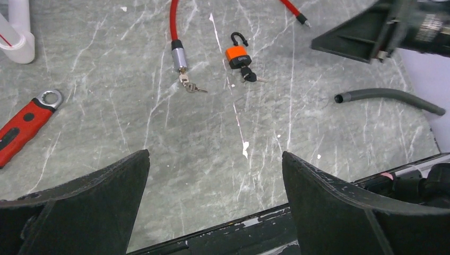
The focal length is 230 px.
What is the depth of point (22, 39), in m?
0.323
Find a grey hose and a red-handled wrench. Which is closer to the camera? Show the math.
Grey hose: at (369, 93), depth ≈ 58.1 cm
Red-handled wrench: at (20, 128), depth ≈ 32.6 cm
Depths: 32.6 < 58.1
Answer: red-handled wrench
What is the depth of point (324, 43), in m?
0.305
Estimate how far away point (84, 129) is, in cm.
36.5
